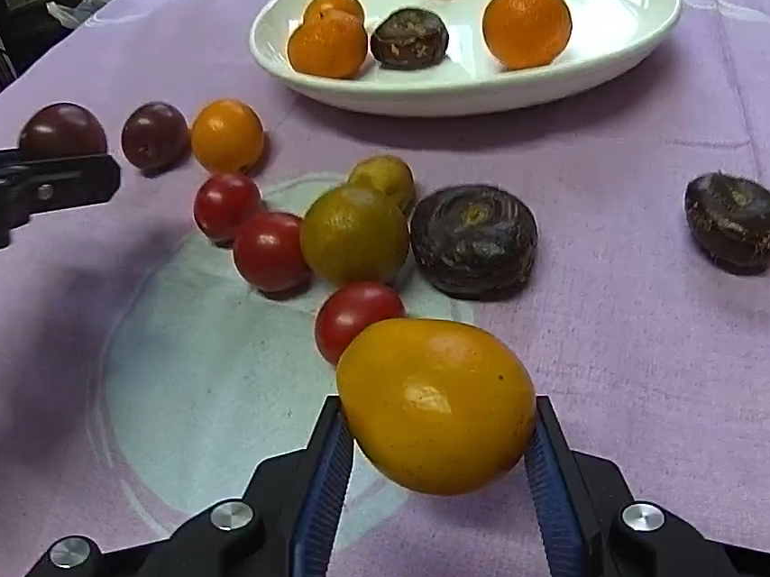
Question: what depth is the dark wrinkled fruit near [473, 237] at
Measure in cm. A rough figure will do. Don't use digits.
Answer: eighteen centimetres

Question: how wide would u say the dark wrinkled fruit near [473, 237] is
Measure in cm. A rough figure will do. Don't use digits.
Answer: four centimetres

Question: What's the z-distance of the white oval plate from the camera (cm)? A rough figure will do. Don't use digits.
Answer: thirty-one centimetres

